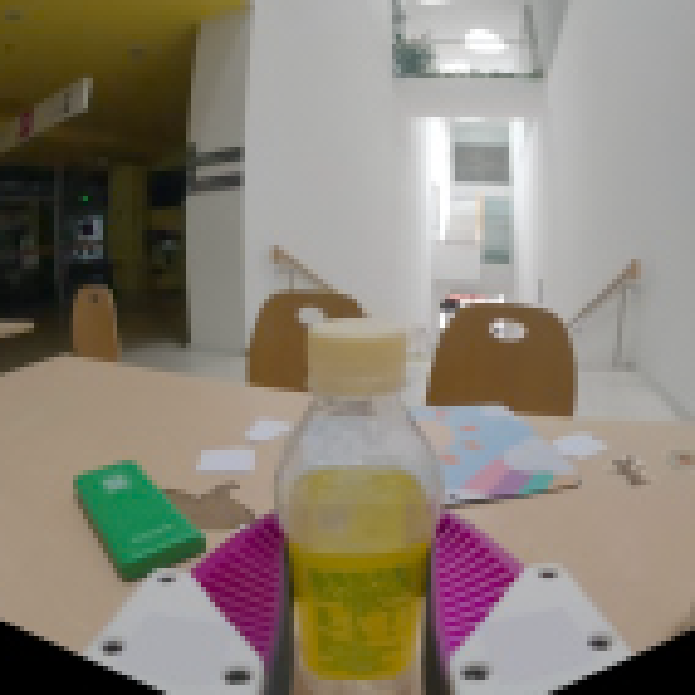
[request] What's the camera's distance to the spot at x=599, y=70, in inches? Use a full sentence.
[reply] Along the camera's viewing axis, the spot at x=599, y=70 is 128.3 inches out.
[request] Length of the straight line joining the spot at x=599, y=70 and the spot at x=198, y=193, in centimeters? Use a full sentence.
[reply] The spot at x=599, y=70 and the spot at x=198, y=193 are 435.7 centimeters apart.
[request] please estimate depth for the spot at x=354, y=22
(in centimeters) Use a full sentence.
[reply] The spot at x=354, y=22 appears at a camera distance of 469.4 centimeters.
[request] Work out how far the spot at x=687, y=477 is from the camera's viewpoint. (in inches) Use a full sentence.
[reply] The spot at x=687, y=477 has a depth from the camera of 12.4 inches.
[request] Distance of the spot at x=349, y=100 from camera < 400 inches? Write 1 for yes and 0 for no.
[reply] 1
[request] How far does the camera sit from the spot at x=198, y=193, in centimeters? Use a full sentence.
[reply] The range from the camera to the spot at x=198, y=193 is 350.0 centimeters.
